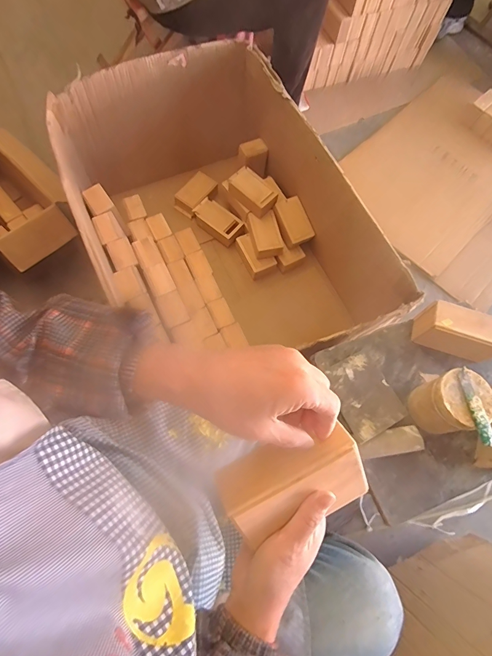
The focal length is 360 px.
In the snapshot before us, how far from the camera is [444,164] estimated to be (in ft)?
4.160

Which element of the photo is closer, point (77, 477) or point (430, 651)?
point (77, 477)

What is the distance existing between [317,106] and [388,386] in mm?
1330

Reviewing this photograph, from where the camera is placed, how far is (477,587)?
1.934ft

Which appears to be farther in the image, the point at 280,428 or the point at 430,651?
the point at 430,651

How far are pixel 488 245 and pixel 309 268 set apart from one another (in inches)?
23.92

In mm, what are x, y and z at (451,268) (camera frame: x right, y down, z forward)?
(636, -185, 1107)

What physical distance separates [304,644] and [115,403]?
0.358 m

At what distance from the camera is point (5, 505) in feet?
0.636

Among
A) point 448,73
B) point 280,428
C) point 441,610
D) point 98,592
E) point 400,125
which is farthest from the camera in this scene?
point 448,73

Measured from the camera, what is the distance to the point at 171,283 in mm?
773

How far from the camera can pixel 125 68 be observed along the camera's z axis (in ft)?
2.900

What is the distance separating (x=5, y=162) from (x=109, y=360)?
3.861 ft

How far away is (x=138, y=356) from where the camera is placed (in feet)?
0.880

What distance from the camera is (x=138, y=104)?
0.983 m

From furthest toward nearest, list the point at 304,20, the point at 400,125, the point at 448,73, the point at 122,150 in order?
the point at 448,73 → the point at 400,125 → the point at 122,150 → the point at 304,20

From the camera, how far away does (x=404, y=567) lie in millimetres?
682

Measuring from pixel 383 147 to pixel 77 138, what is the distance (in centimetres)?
100.1

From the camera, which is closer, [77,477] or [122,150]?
[77,477]

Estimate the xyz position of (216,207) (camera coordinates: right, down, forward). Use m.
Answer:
(-0.091, -0.377, 1.124)

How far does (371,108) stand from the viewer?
1511 mm

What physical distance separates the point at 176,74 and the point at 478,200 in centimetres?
103.2

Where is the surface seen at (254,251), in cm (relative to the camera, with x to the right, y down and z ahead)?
(2.4, -22.1, 103.9)
